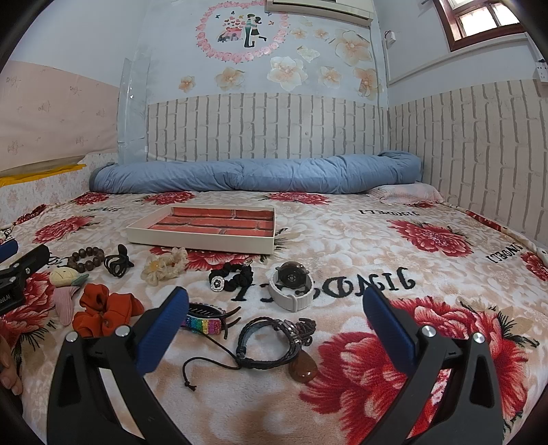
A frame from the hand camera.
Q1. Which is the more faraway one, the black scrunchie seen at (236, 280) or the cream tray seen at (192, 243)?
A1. The cream tray.

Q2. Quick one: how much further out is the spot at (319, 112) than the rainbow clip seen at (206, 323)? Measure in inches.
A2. 44.2 in.

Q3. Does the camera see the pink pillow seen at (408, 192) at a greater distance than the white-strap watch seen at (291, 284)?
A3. Yes.

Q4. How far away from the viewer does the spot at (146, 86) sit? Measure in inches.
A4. 45.3 in.

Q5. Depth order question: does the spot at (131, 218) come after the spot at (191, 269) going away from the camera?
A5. Yes.

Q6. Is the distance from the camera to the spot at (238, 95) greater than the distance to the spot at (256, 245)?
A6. Yes.

